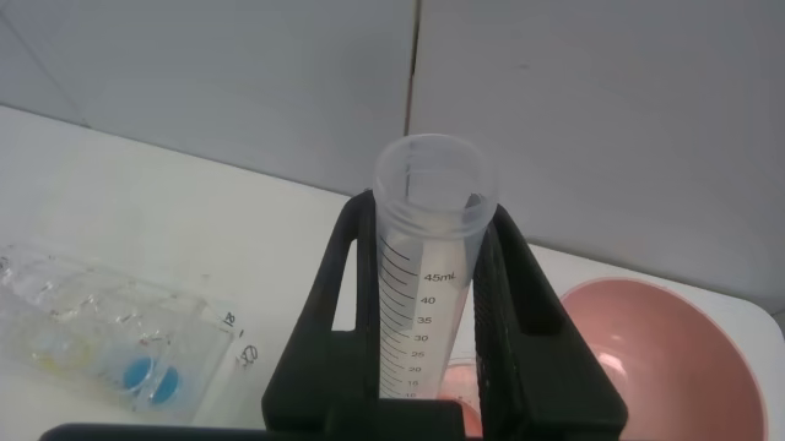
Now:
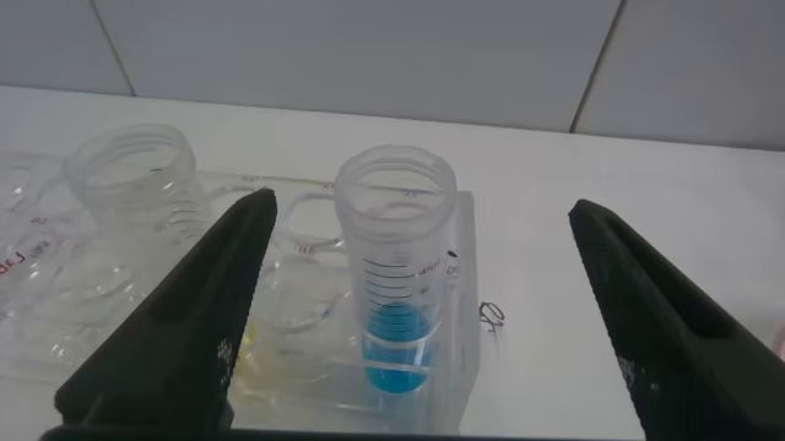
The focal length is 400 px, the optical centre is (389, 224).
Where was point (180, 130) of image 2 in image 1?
[111, 169]
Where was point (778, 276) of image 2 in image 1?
[456, 355]
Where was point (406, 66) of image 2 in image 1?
[265, 145]
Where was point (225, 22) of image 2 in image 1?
[134, 98]
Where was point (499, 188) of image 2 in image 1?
[309, 254]
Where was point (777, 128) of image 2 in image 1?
[544, 230]
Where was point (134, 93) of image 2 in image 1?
[86, 124]
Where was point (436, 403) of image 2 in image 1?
[186, 405]
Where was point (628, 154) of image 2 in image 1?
hidden
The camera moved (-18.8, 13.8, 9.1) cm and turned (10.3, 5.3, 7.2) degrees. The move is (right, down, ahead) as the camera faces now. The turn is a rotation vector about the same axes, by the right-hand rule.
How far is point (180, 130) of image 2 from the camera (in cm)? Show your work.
Same point in image 1: (111, 169)
Lens distortion: small
Corrected for the turn = (111, 169) rotated by (-10.3, -5.3, -7.2) degrees = (52, 280)
Parallax in y = 280 - 130 = 150 px
Pixels from centre = 280 - 224 = 56 px
Depth = (focal length · move down - pixels from centre · move ahead) / parallax = (400 · 13.8 - 56 · 9.1) / 150 = (5520 - 509.6) / 150 = 5010.4 / 150 = 33.4 cm
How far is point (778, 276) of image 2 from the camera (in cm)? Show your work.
Same point in image 1: (456, 355)
Lens distortion: small
Corrected for the turn = (456, 355) rotated by (-10.3, -5.3, -7.2) degrees = (444, 430)
Parallax in x = 444 - 778 = -334 px
Pixels from centre = 444 - 389 = 55 px
Depth = (focal length · move right - pixels from centre · move ahead) / parallax = (400 · (-18.8) - 55 · 9.1) / (-334) = (-7520 - 500.5) / (-334) = -8020.5 / (-334) = 24.0 cm
